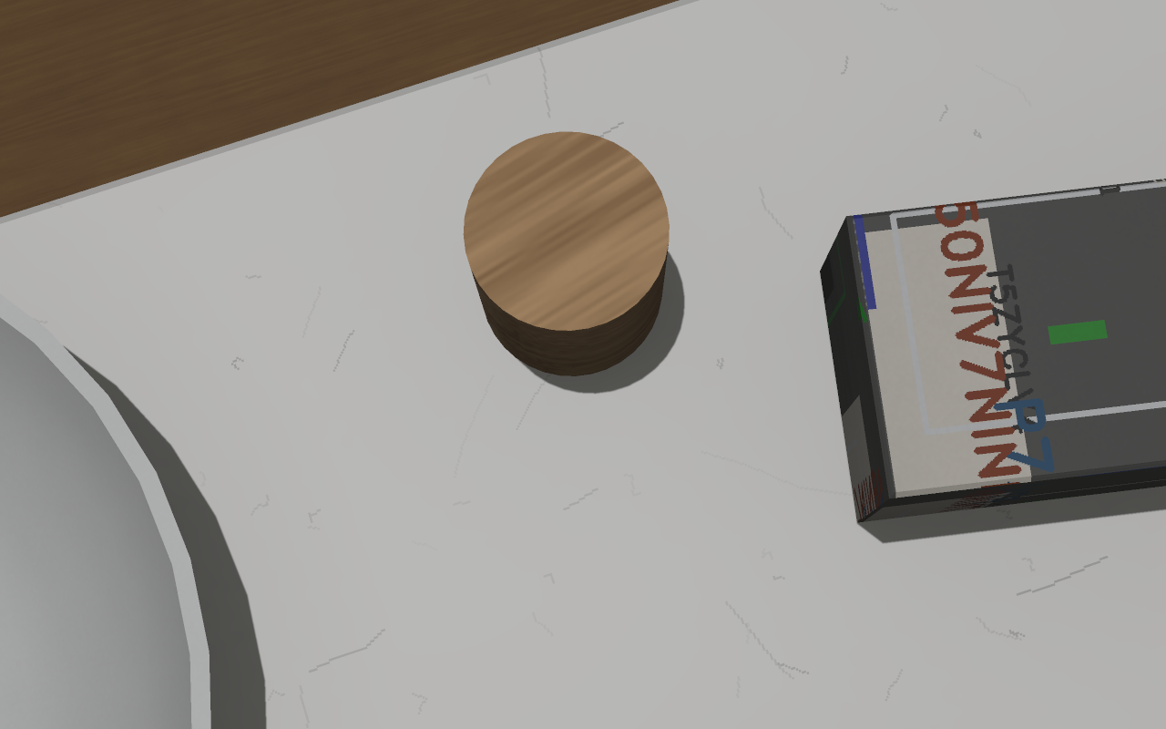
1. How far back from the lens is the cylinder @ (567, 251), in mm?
approx. 276 mm
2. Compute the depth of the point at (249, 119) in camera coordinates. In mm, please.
approx. 1039 mm
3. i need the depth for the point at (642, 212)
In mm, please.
approx. 277 mm
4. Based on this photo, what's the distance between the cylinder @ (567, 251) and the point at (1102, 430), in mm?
approx. 88 mm
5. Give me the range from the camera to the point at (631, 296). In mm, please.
approx. 274 mm
